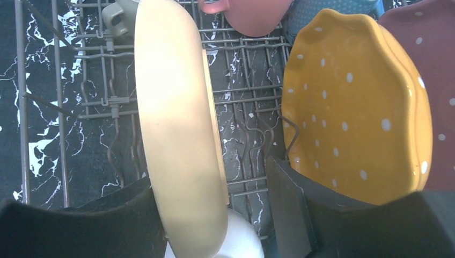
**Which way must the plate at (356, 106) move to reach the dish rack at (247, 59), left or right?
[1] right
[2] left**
2

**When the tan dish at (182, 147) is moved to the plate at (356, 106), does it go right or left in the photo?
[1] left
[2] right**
2

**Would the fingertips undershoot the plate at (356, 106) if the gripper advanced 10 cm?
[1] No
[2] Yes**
1

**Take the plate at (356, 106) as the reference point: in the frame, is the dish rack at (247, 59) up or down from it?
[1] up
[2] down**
1

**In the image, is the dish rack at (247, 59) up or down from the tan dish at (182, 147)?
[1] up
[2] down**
1

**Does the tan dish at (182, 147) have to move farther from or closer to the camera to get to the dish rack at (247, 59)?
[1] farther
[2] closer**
1

